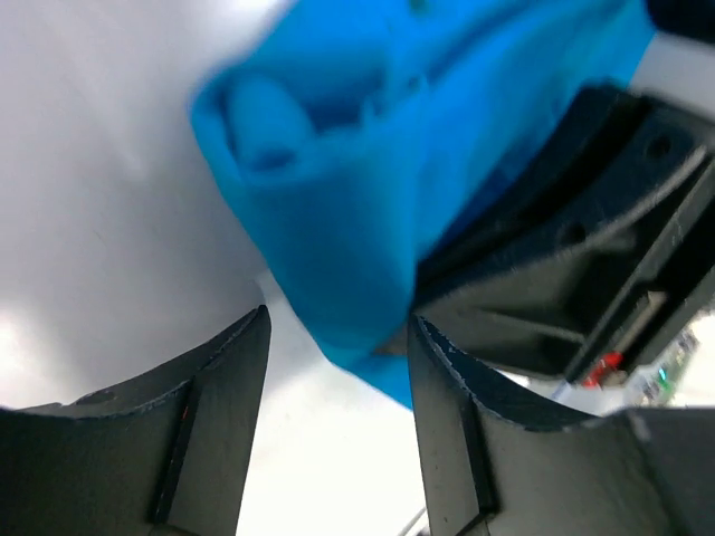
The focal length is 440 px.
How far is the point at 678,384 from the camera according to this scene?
2.931 ft

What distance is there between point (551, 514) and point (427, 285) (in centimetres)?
11.7

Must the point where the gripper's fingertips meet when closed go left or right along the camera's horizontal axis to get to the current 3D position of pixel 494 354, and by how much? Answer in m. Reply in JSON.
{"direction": "right", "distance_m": 0.061}

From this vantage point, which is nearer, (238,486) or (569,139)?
(238,486)

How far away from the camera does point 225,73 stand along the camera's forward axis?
0.362 ft

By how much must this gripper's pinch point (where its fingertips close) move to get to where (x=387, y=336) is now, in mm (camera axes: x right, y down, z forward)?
(17, 7, 13)

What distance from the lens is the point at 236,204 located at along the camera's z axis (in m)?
0.120

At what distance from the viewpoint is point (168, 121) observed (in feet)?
0.354

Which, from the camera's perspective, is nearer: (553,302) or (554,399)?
(553,302)

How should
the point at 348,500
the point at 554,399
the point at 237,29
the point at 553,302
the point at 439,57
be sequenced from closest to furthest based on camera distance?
the point at 237,29 < the point at 439,57 < the point at 553,302 < the point at 348,500 < the point at 554,399

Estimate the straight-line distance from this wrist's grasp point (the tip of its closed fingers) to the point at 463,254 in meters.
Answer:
0.053

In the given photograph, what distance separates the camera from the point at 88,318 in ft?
0.384

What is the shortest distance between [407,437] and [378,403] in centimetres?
5.5

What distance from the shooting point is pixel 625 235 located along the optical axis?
0.139 metres

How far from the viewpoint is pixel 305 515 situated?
236mm

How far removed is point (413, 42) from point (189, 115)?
69 mm

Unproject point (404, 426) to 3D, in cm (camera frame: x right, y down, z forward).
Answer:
(3.0, 9.4, 26.4)

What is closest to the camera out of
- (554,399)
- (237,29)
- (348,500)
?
(237,29)

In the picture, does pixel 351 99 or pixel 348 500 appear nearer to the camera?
pixel 351 99

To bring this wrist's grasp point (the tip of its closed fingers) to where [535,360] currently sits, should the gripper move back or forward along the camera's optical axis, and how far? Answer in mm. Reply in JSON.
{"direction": "forward", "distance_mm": 27}

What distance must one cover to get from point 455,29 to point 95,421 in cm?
14.1

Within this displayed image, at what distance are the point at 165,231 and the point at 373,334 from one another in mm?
79

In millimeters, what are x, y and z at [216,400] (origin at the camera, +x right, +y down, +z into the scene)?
(-30, 28, 93)

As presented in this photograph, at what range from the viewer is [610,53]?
0.189 m

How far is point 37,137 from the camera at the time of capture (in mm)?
93

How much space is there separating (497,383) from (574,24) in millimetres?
144

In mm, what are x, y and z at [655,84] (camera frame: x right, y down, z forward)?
(171, -107, 247)
